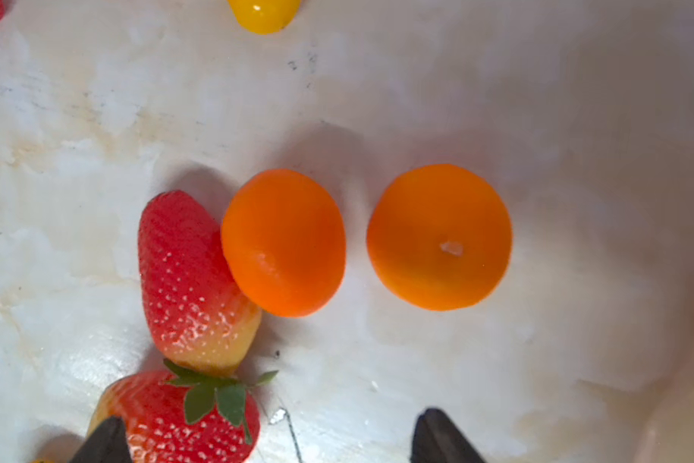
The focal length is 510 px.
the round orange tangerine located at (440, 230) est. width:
4 centimetres
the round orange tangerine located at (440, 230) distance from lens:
15 centimetres
